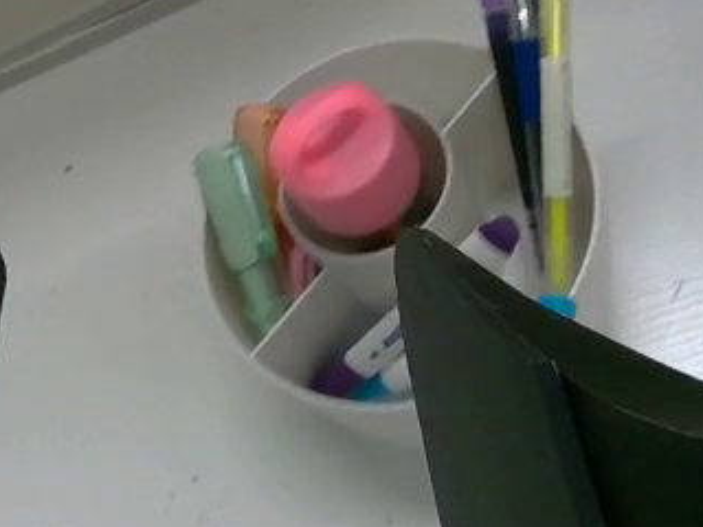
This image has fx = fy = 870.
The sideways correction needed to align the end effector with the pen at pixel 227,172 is 6 mm to the right.
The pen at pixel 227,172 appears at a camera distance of 332 mm.
